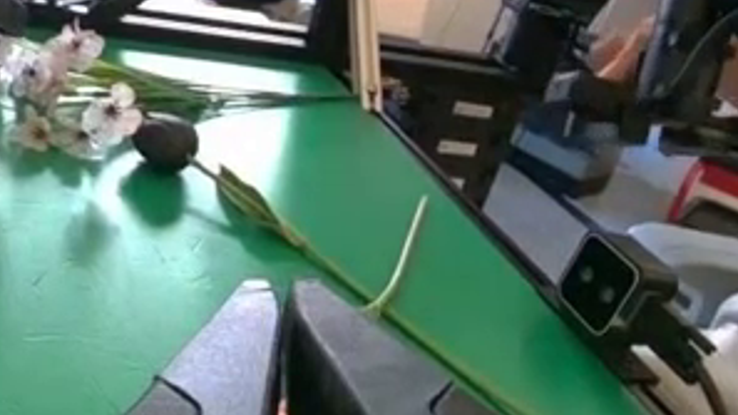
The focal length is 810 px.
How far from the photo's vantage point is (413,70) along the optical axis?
869mm

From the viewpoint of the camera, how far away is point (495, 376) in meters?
0.415

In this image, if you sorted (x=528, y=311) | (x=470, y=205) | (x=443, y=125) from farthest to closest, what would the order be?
1. (x=443, y=125)
2. (x=470, y=205)
3. (x=528, y=311)

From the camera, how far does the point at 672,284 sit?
0.447 meters

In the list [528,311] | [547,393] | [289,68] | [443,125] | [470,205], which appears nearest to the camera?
[547,393]

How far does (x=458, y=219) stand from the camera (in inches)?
22.53

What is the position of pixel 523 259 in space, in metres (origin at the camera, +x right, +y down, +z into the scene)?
(0.093, 0.032, 0.536)

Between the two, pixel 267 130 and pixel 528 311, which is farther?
pixel 267 130

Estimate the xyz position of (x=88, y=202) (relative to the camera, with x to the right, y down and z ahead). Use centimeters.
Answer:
(-16.1, -0.3, 44.4)

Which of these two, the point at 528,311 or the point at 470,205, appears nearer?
the point at 528,311

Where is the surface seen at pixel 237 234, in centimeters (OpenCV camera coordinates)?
(-7.7, 1.6, 46.3)

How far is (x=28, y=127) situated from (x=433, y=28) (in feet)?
10.848

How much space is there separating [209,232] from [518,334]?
177mm

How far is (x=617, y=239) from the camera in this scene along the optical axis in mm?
468

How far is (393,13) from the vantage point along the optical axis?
3365 mm

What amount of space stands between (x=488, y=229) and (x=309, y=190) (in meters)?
0.123

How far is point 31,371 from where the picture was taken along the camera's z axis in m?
0.312

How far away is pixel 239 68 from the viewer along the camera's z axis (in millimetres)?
731

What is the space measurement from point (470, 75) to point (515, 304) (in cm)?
45.8

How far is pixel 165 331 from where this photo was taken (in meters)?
0.362

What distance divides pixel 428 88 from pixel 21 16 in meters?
0.523

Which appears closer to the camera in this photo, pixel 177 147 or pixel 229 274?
pixel 229 274

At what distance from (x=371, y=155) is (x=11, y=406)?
0.386 metres
